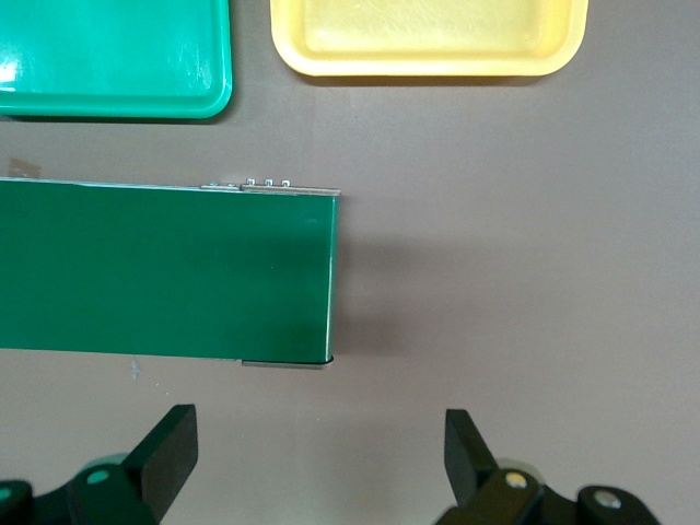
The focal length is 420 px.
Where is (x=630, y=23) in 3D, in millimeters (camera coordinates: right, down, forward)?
(250, -217, 377)

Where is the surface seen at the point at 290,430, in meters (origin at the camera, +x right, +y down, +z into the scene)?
(-0.071, 0.188, 0.477)

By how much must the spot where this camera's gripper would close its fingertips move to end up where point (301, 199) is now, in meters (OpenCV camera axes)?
(-0.031, -0.113, 0.184)

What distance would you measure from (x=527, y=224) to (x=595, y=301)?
0.114m

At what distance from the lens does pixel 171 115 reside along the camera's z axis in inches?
14.72

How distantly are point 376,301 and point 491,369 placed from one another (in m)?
0.148

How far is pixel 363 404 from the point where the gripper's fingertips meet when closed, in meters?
0.321

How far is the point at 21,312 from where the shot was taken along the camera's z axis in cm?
36.6

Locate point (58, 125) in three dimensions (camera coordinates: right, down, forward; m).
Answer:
(-0.280, -0.132, 0.398)

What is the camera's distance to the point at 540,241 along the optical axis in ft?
1.394

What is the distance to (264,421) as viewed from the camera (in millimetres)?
475

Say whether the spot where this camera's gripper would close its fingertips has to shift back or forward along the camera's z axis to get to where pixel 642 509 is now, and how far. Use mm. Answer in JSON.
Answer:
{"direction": "back", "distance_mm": 70}

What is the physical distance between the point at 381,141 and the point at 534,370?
29.4 cm

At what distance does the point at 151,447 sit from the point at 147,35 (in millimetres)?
388

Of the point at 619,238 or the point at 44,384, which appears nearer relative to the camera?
the point at 619,238

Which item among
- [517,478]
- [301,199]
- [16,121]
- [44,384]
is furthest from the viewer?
[44,384]

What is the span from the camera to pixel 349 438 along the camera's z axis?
1.575 feet

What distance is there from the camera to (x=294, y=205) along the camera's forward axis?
34.9 cm

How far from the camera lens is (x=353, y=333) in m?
0.448

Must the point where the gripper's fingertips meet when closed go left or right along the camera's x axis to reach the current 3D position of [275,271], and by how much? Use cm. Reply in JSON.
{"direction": "left", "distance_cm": 5.5}

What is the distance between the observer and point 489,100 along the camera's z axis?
0.392 meters

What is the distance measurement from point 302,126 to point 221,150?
0.266ft

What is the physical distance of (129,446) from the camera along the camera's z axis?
1.584 ft

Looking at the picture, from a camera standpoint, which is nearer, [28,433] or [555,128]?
[555,128]

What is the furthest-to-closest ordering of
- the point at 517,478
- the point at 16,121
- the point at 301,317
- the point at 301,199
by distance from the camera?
the point at 16,121 → the point at 301,317 → the point at 301,199 → the point at 517,478

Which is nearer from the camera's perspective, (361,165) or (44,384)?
(361,165)

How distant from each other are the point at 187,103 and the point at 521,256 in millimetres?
351
